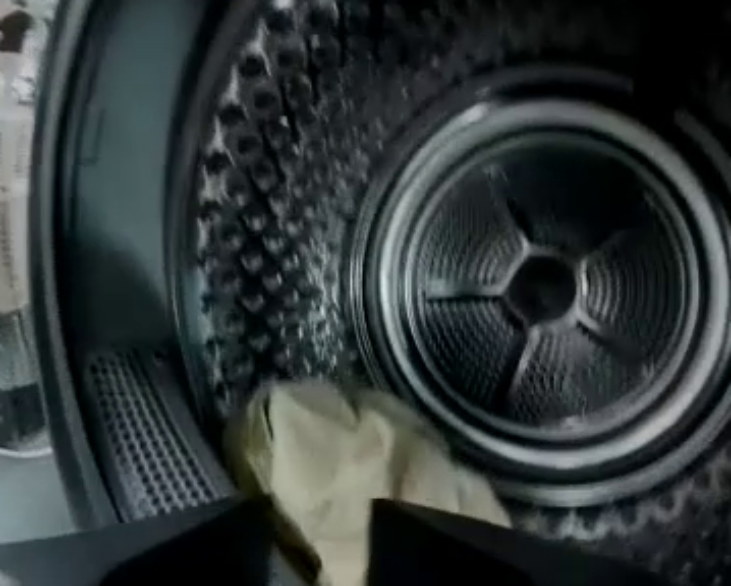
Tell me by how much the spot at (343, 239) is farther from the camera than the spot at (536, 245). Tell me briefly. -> About 6.4 centimeters.
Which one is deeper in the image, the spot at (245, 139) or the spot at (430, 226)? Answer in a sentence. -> My answer is the spot at (430, 226).
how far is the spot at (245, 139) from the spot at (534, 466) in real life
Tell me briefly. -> Looks like 51.5 centimeters.
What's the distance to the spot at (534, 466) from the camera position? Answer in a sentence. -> The spot at (534, 466) sits about 35.7 centimeters away.
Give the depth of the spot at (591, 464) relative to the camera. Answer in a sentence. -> I'd estimate 32.5 centimeters.
